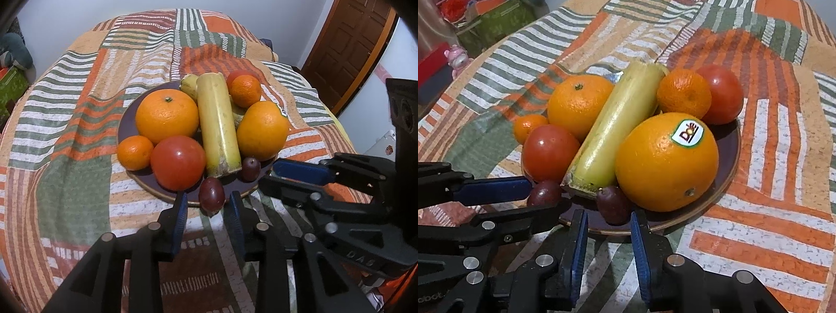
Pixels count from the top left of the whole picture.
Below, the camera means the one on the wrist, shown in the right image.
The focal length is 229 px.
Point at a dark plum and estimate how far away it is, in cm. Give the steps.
Position in the image: (611, 199)
Edges: (601, 187), (626, 224)
Size in pixels = sqrt((626 - 601)^2 + (224 - 187)^2) = 45 px
True size: about 2.7 cm
Depth = focal length * true size / size in pixels = 229 * 2.7 / 45 = 13.7 cm
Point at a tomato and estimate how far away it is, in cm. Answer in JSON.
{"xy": [723, 92], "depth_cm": 14.9}
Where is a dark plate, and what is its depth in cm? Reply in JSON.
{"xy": [734, 153], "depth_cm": 15.1}
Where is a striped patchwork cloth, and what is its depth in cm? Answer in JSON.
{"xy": [798, 176], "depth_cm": 14.3}
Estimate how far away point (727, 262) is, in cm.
11.7
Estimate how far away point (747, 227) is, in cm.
12.5
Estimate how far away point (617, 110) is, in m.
0.150
